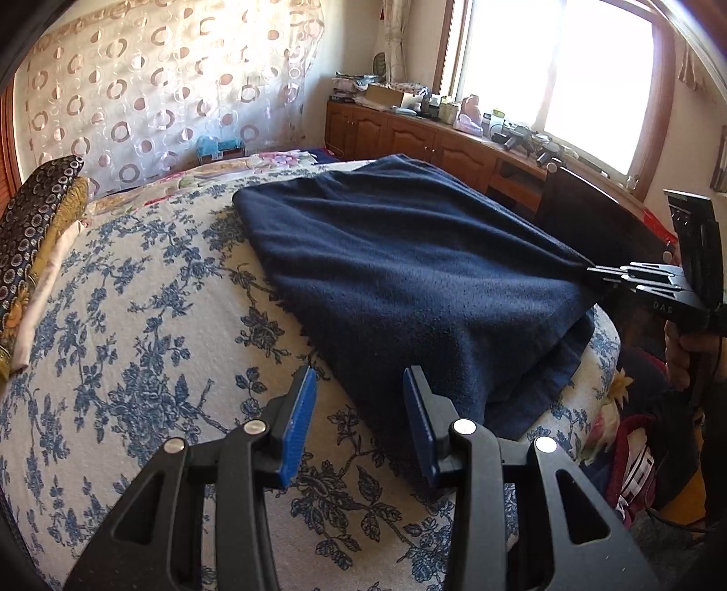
greater camera distance (the spot at pixel [488, 402], the spot at pixel [419, 263])	The spot at pixel [419, 263].
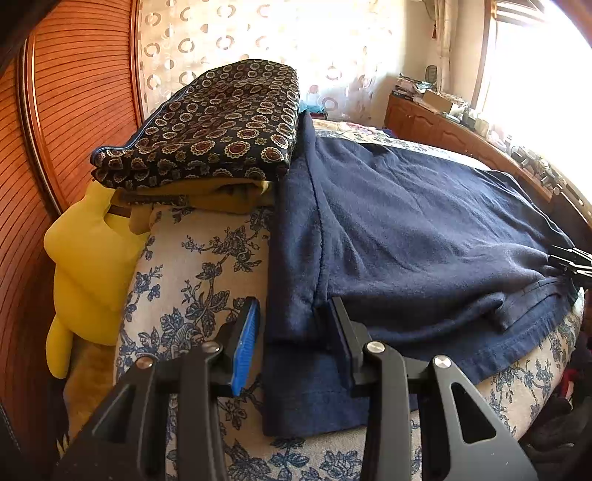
greater camera distance (the spot at pixel [285, 367], the spot at pixel [126, 96])	The spot at pixel [126, 96].
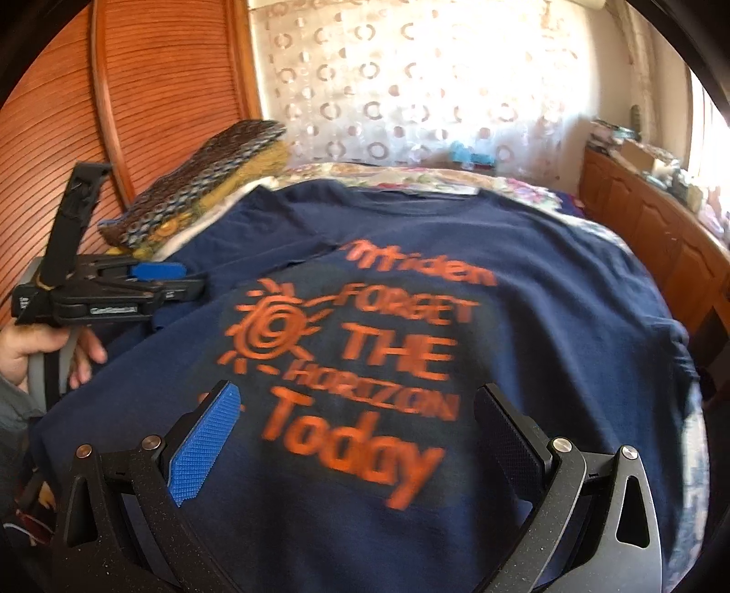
greater camera distance (the spot at pixel [253, 280], the spot at pixel [197, 99])	The spot at pixel [197, 99].
